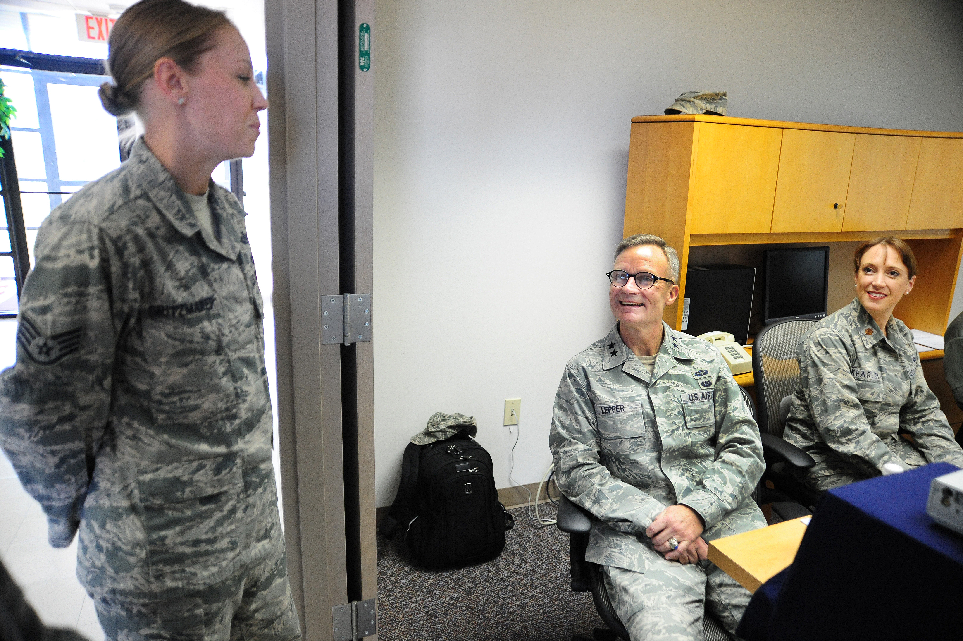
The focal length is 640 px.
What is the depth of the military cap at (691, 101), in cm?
243.1
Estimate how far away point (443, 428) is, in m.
2.371
